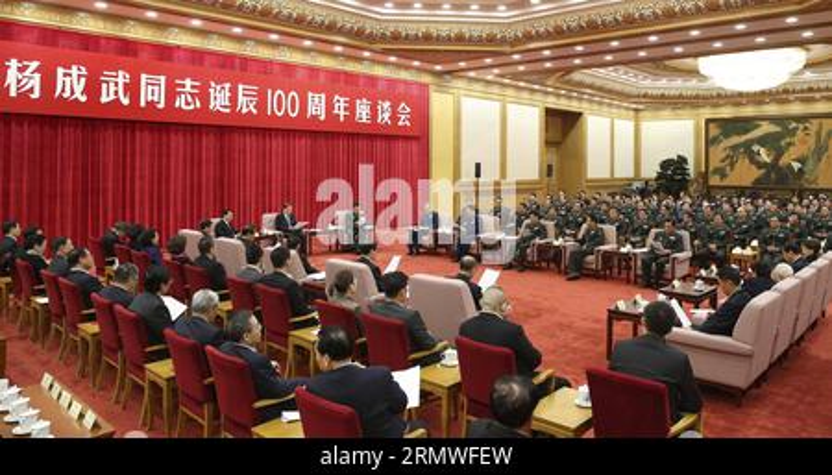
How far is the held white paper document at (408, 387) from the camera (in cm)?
348.4
